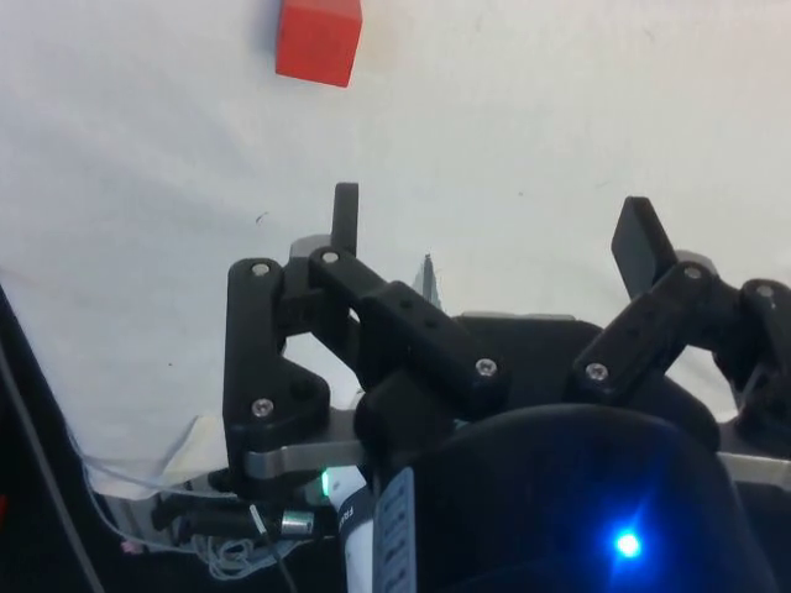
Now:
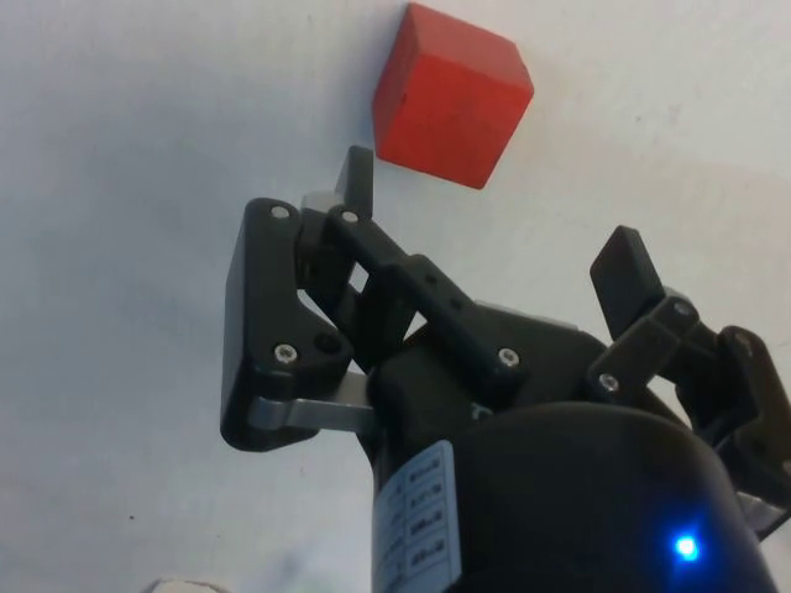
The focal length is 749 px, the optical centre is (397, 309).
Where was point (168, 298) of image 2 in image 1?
[168, 192]
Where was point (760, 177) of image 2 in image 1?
[551, 59]
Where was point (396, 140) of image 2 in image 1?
[285, 61]
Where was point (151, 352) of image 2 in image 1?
[163, 234]
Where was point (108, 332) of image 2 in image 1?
[132, 222]
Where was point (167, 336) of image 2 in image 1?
[172, 220]
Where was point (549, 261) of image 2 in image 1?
[421, 136]
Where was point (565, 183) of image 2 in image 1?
[417, 79]
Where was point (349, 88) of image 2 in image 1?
[258, 31]
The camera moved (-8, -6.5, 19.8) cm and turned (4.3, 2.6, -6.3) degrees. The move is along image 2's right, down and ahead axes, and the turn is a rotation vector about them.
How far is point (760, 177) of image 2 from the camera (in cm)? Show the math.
Same point in image 1: (551, 59)
Lens distortion: small
With the camera's turn undone = (551, 59) rotated by (-4.3, -2.6, 6.3) degrees = (536, 138)
Disparity in x = 536 - 760 = -224 px
Pixels from centre = 536 - 397 = 139 px
Depth = (focal length * move right - pixels from centre * move ahead) / disparity = (749 * (-8) - 139 * 19.8) / (-224) = (-5992 - 2752.2) / (-224) = -8744.2 / (-224) = 39.0 cm
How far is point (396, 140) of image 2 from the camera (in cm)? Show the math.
Same point in image 1: (285, 61)
Lens distortion: small
With the camera's turn undone = (285, 61) rotated by (-4.3, -2.6, 6.3) degrees = (277, 108)
Disparity in x = 277 - 396 = -119 px
Pixels from centre = 277 - 397 = -120 px
Depth = (focal length * move right - pixels from centre * move ahead) / disparity = (749 * (-8) - (-120) * 19.8) / (-119) = (-5992 - (-2376)) / (-119) = -3616 / (-119) = 30.4 cm
